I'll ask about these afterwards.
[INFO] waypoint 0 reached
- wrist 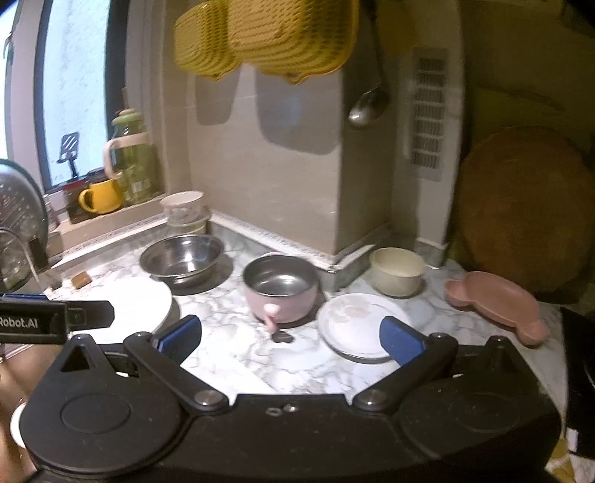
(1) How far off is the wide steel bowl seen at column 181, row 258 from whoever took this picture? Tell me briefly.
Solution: Approximately 61.6 centimetres.
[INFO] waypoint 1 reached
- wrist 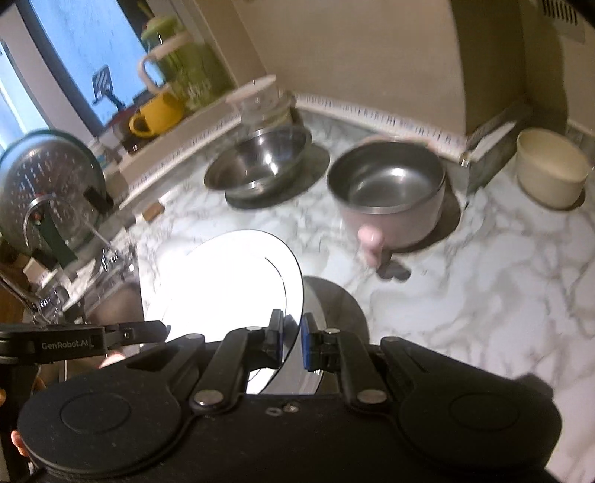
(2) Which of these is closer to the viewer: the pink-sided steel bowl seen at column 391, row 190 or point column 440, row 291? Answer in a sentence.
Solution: Point column 440, row 291 is the nearer one.
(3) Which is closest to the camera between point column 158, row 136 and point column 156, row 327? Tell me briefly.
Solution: Going with point column 156, row 327.
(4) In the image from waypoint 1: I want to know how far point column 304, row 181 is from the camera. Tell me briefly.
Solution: Maybe 43.0 centimetres.
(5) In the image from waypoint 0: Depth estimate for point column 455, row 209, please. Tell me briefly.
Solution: Approximately 53.9 centimetres.
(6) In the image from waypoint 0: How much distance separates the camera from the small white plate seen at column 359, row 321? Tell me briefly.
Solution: Around 45.0 centimetres.
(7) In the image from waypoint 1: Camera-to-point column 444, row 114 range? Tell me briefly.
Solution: Close to 25.5 centimetres.
